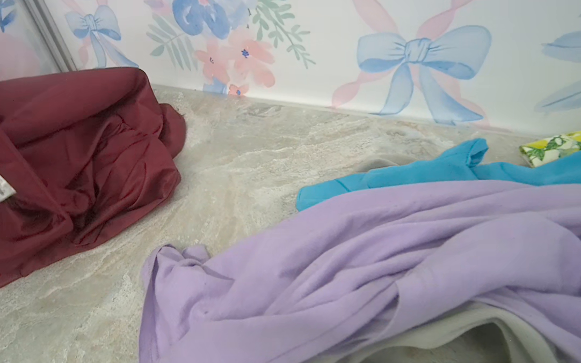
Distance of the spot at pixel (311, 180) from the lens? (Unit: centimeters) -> Approximately 46.2 cm
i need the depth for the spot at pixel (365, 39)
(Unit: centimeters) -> Approximately 50.8 cm
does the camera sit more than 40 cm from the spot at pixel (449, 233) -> Nope
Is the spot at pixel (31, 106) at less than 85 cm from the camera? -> Yep
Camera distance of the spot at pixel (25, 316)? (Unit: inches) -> Approximately 13.6 in
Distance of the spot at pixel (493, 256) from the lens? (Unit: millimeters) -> Approximately 227 mm
